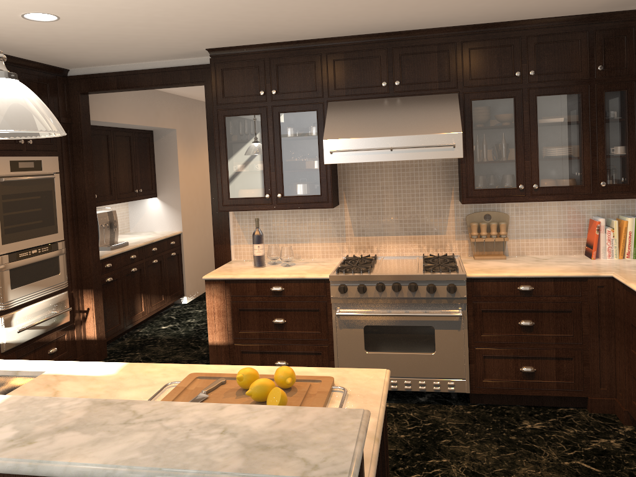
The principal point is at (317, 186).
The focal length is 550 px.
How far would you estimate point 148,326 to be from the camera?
592cm

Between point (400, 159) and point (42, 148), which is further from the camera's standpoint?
point (42, 148)

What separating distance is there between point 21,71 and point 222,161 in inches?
66.5

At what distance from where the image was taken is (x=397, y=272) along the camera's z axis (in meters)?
3.75

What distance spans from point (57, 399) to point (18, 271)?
3.00 meters

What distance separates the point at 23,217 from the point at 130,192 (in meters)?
2.04

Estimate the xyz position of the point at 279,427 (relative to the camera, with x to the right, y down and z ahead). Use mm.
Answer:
(-89, 555, 1264)

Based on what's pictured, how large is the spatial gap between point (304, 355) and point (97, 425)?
2675 mm

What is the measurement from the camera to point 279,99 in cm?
412

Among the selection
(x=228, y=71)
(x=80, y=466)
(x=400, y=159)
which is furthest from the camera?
(x=228, y=71)

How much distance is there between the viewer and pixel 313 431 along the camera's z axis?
124cm

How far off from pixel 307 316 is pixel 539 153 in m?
1.97

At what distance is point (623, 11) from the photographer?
3625mm

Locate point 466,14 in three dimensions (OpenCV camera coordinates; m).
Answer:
(0.95, -1.11, 3.53)

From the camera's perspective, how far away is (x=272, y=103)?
13.5 feet

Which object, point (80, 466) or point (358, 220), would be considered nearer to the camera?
point (80, 466)

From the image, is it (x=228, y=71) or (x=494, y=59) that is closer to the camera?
(x=494, y=59)

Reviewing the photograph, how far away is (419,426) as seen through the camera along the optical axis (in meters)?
3.45

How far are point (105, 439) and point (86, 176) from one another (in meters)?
3.94

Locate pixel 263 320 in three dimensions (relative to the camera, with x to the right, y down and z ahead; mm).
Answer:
(-394, 956, 3928)

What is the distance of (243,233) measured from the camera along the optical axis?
14.9ft

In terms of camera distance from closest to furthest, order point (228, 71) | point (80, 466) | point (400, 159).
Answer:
point (80, 466) → point (400, 159) → point (228, 71)

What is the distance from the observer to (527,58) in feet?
12.4
